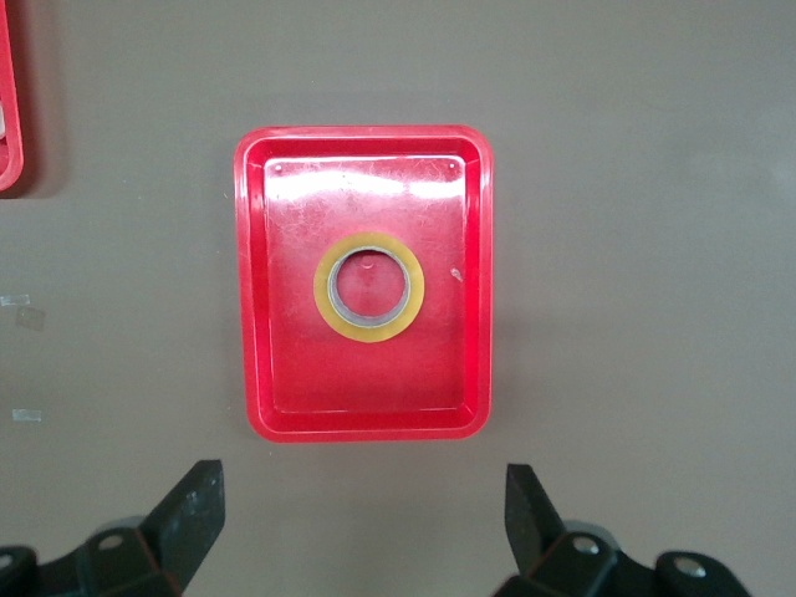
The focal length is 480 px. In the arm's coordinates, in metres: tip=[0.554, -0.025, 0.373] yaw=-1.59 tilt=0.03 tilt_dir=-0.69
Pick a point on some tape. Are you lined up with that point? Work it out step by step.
Tape: pixel (363, 328)
Where the gripper would land: (381, 329)
Gap right in the image ~ -0.018 m
Gap up in the image ~ 0.001 m
Image right, in the arm's axes = (cos(yaw), sin(yaw)) = (cos(-1.59), sin(-1.59)) = (-0.019, -1.000)
Image up, in the arm's axes = (-sin(yaw), cos(yaw)) = (1.000, -0.019)
Move = gap right * image right + gap up * image up = -0.018 * (-0.019, -1.000) + 0.001 * (1.000, -0.019) = (0.001, 0.018) m
Target = tip + move = (0.554, -0.025) + (0.001, 0.018) = (0.555, -0.007) m
Distance to move = sqrt(0.001**2 + 0.018**2) = 0.018 m
Lined up (within 0.02 m)? 0.018 < 0.02, so yes
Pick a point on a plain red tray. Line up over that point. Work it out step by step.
Plain red tray: pixel (314, 185)
Where the gripper would land: (381, 329)
Gap right in the image ~ -0.071 m
Gap up in the image ~ 0.150 m
Image right, in the arm's axes = (cos(yaw), sin(yaw)) = (cos(-1.59), sin(-1.59)) = (-0.019, -1.000)
Image up, in the arm's axes = (-sin(yaw), cos(yaw)) = (1.000, -0.019)
Move = gap right * image right + gap up * image up = -0.071 * (-0.019, -1.000) + 0.150 * (1.000, -0.019) = (0.151, 0.068) m
Target = tip + move = (0.554, -0.025) + (0.151, 0.068) = (0.705, 0.043) m
Distance to move = sqrt(0.151**2 + 0.068**2) = 0.166 m
Lined up already (within 0.02 m)? 0.166 >= 0.02, so no
